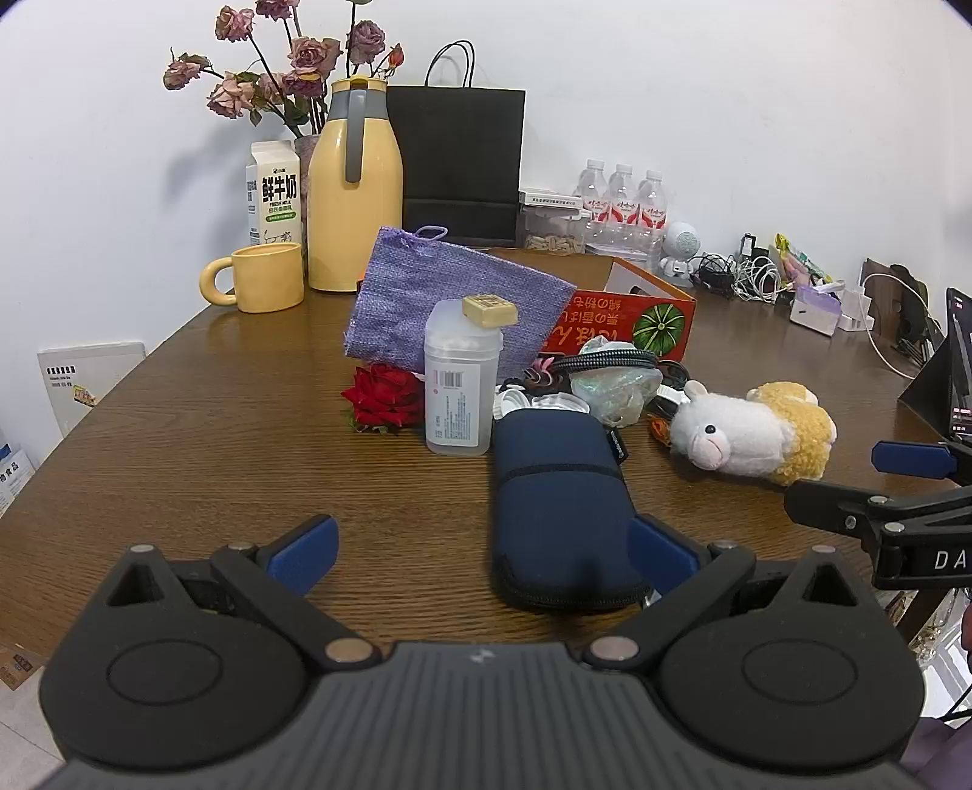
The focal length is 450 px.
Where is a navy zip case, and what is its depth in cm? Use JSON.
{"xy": [562, 498], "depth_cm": 20.7}
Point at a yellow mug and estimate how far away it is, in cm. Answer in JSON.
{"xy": [260, 275], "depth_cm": 49.5}
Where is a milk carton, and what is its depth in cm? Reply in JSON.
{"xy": [273, 195], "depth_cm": 58.7}
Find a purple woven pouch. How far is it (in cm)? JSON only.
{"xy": [405, 288], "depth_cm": 27.7}
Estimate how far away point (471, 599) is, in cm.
18.7
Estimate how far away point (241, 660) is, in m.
0.051
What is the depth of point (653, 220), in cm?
79.0
